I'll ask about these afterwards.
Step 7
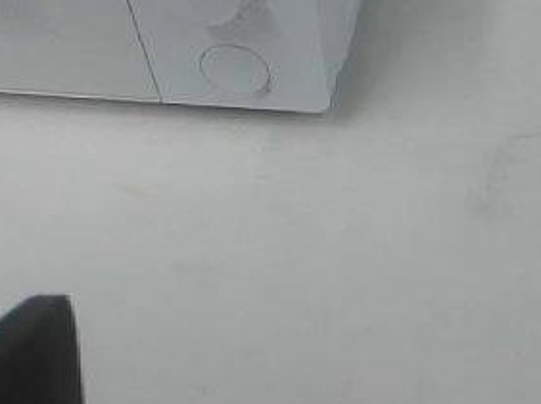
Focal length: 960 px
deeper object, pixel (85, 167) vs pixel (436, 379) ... Pixel (85, 167)
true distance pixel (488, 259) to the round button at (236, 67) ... 157 millimetres
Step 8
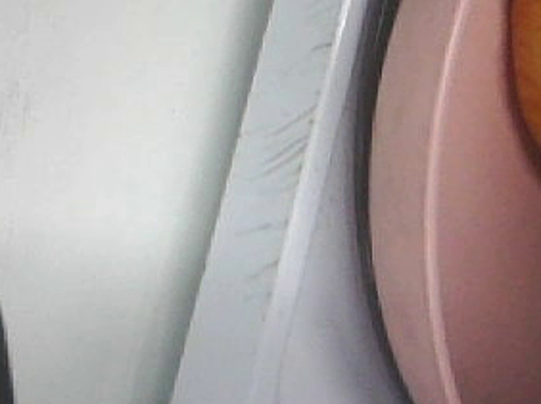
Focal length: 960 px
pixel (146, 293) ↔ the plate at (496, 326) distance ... 95 millimetres
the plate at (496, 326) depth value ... 265 millimetres
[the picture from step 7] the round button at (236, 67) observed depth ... 483 millimetres
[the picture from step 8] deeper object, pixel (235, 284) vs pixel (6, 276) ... Pixel (6, 276)
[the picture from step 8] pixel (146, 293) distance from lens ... 257 millimetres
